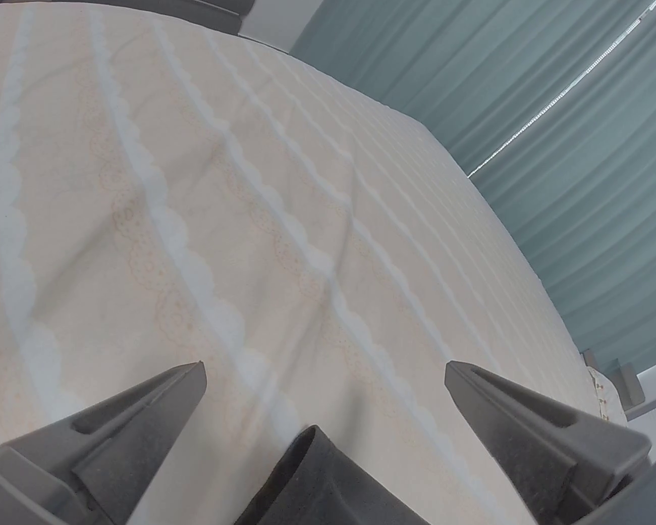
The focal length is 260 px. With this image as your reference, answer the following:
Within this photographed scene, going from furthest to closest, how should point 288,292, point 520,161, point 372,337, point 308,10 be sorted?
point 308,10 → point 520,161 → point 372,337 → point 288,292

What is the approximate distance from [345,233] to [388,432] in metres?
0.148

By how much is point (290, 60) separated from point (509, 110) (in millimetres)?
1308

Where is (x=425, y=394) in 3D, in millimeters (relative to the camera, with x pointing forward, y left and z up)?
(180, -72, -100)

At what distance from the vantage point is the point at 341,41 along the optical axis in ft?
5.019

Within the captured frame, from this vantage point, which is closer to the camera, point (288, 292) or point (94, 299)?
point (94, 299)

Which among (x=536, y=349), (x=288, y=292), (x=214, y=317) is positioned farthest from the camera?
(x=536, y=349)

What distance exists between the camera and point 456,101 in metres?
1.238

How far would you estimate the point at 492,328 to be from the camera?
1.053 feet

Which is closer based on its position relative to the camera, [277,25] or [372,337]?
[372,337]

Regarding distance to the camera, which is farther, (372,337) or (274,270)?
(372,337)

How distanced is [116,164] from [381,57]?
6.215ft

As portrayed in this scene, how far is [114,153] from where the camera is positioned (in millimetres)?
120

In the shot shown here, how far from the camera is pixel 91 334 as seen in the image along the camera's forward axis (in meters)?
0.080

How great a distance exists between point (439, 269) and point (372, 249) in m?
0.118

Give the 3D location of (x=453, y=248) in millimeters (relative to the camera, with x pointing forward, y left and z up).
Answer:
(368, -186, 19)

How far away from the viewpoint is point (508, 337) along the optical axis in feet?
1.143

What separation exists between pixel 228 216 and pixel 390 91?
1754 millimetres

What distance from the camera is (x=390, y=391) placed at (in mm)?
161

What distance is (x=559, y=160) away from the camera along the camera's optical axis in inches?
39.56

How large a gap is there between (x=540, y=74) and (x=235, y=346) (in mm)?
1727

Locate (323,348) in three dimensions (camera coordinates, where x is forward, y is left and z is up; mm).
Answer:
(148, 3, -49)

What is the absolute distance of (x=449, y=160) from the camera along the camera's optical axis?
90.1 cm
